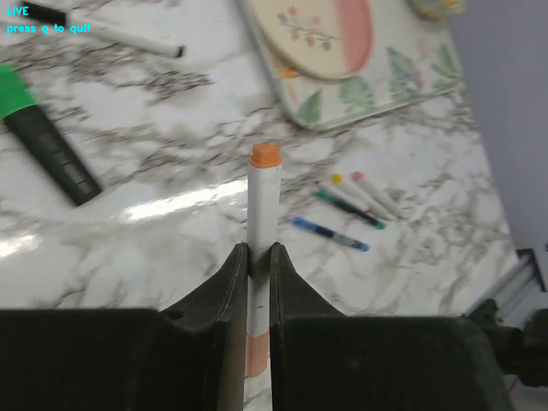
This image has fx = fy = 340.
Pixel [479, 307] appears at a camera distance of 0.53 m.
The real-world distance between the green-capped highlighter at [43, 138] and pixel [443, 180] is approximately 0.54 m.
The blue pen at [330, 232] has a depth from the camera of 0.38 m.
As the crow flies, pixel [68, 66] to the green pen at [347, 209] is 0.30 m.
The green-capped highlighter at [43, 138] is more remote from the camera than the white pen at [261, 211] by 0.10 m.
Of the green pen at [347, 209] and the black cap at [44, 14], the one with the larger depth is the green pen.
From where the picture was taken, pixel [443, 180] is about 0.55 m away.
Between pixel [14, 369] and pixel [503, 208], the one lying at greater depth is pixel [503, 208].
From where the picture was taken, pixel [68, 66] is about 0.26 m away.
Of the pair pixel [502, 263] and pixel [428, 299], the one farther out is pixel [502, 263].
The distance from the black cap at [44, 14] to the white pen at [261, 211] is 0.25 m.
